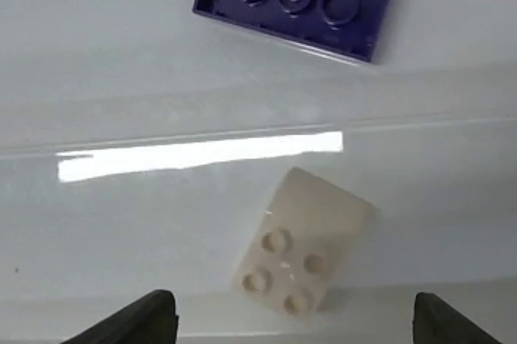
(1) Quick one: left or right to back the gripper off from the tray at (6, 73)?
A) left
B) right
Solution: B)
(2) Assess: does a 20 centimetres forward motion of the gripper take the fingertips past the tray at (6, 73)?
A) No
B) Yes
Solution: B)
